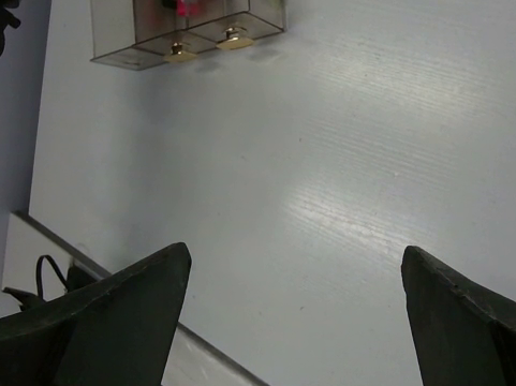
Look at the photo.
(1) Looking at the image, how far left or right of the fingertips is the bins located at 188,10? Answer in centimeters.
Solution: left by 13.2 centimeters
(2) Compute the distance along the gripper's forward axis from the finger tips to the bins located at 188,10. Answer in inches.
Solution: 14.9 inches
